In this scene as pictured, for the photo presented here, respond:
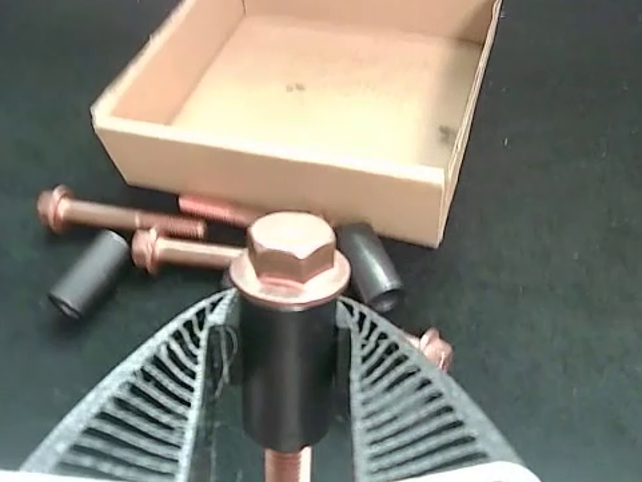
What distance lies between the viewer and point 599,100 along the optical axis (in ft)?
1.002

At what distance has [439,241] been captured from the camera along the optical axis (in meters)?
0.258

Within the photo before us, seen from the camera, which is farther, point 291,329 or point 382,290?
point 382,290

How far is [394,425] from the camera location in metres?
0.095

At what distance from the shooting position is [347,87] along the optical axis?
329mm

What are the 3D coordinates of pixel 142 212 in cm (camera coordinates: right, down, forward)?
(-8.0, -1.3, 26.9)

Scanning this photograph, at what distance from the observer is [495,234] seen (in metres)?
0.263

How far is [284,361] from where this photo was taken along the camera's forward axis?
0.114 m

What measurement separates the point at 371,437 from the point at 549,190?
21.1cm

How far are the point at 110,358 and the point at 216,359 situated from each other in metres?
0.145

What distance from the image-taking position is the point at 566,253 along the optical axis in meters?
0.255

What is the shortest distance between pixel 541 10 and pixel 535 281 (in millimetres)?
190

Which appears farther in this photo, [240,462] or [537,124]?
[537,124]

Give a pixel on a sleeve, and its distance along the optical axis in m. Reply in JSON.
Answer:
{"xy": [287, 369], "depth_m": 0.115}

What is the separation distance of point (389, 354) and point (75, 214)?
203 millimetres

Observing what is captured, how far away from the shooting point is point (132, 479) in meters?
0.084

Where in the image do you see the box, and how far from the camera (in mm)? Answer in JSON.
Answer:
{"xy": [267, 170], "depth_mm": 246}

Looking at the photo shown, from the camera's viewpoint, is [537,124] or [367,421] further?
[537,124]

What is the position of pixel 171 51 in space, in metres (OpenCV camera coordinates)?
(-0.079, -0.100, 0.315)
